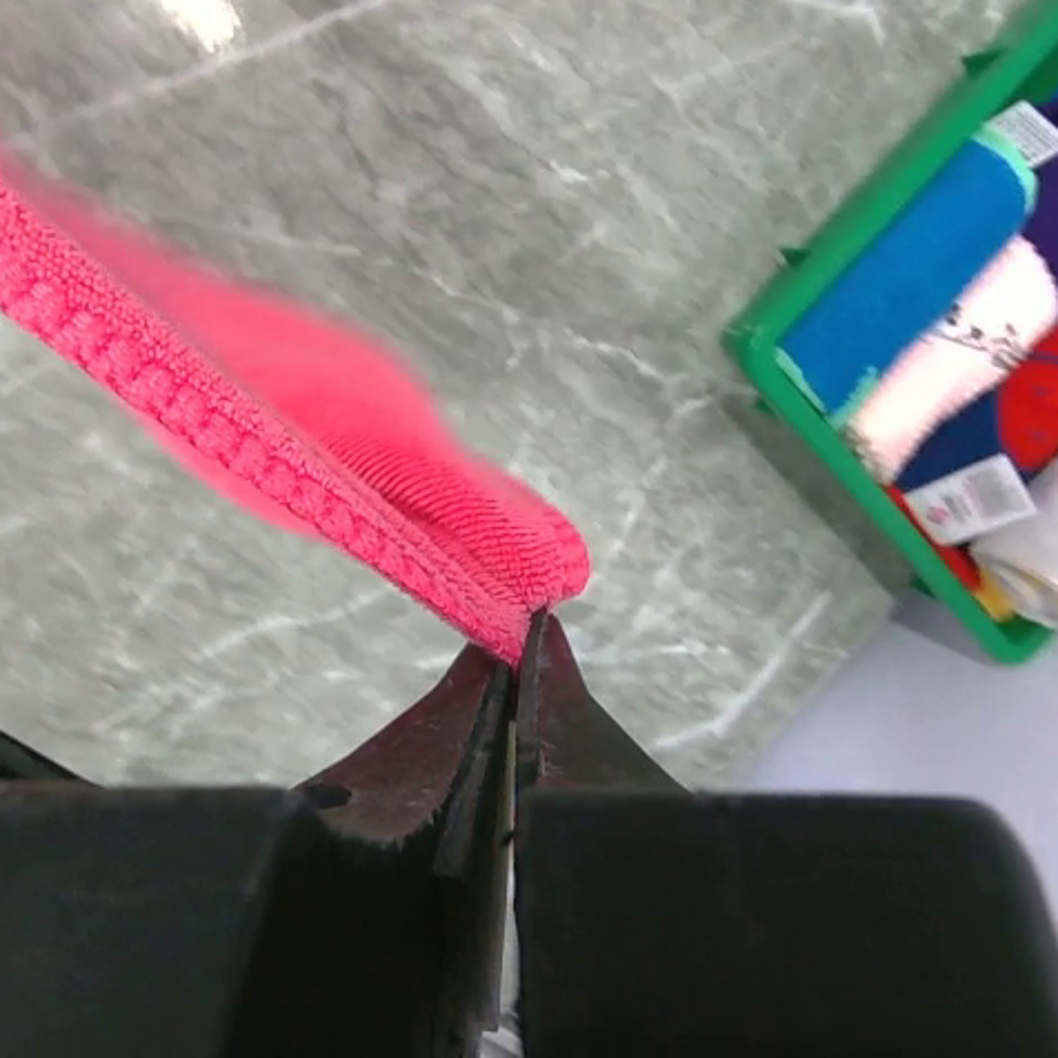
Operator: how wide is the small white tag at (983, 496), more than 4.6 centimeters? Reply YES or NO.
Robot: NO.
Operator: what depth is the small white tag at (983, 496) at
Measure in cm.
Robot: 39.9
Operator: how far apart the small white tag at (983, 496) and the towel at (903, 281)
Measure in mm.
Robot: 106
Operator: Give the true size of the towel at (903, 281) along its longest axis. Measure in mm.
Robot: 130
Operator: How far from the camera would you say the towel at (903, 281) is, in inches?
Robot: 14.7
